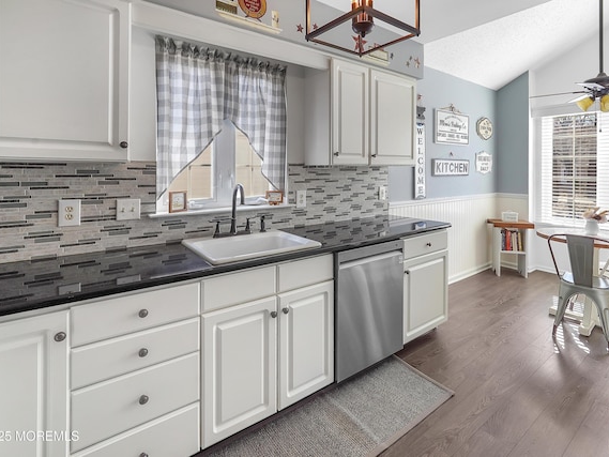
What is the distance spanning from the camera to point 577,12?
11.6ft

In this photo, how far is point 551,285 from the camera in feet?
13.7

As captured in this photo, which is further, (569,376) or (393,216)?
(393,216)

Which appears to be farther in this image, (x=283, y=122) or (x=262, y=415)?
(x=283, y=122)

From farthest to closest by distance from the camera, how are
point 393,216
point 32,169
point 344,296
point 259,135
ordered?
1. point 393,216
2. point 259,135
3. point 344,296
4. point 32,169

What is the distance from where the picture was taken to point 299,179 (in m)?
2.64

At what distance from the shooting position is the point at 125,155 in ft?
5.32

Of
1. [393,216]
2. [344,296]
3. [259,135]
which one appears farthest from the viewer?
[393,216]

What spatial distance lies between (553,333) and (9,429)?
3.44 m

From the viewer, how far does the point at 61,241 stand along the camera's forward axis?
1758 mm

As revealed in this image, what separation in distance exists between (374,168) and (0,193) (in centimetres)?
249

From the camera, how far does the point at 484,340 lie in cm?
280

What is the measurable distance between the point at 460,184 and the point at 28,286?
4303mm

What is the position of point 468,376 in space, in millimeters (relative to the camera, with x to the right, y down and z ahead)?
(1082, 975, 2317)

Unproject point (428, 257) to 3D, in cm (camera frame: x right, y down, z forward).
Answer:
(93, 22, 264)

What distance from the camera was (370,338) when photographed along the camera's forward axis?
227cm

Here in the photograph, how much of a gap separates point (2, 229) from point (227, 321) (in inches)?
42.3

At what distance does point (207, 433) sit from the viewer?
5.31 ft

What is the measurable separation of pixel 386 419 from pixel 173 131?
2.01m

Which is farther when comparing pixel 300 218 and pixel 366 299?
pixel 300 218

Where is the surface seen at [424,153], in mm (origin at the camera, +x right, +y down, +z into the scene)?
(1303, -813, 3823)

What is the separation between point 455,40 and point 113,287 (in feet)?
12.3

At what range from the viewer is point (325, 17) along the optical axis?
2.41 m
